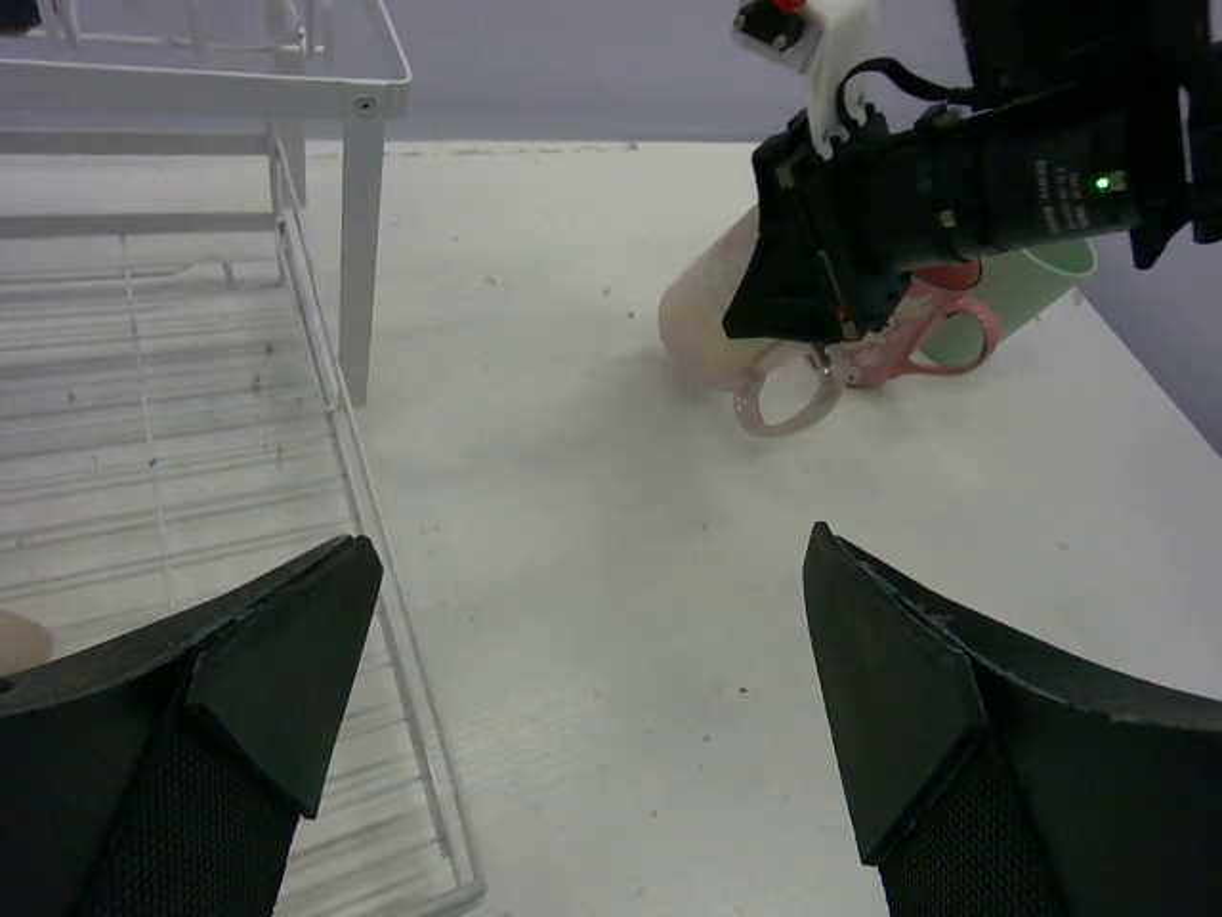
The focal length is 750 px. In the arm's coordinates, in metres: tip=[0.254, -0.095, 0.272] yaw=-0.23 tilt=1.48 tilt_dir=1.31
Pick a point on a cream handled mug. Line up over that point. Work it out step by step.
Cream handled mug: pixel (736, 367)
Going straight down, the gripper lands at: (454, 829)
Error right in the image: about 0.134 m
Error up in the image: about 0.254 m
Image right, in the arm's axes = (cos(yaw), sin(yaw)) = (cos(-0.23), sin(-0.23)) = (0.974, -0.228)
Image up, in the arm's axes = (-sin(yaw), cos(yaw)) = (0.228, 0.974)
Move = error right * image right + error up * image up = 0.134 * (0.974, -0.228) + 0.254 * (0.228, 0.974) = (0.188, 0.217) m
Target = tip + move = (0.254, -0.095) + (0.188, 0.217) = (0.442, 0.122) m
Distance to move = sqrt(0.188^2 + 0.217^2) = 0.287 m
Lined up before the move (within 0.02 m)? 0.287 >= 0.02, so no
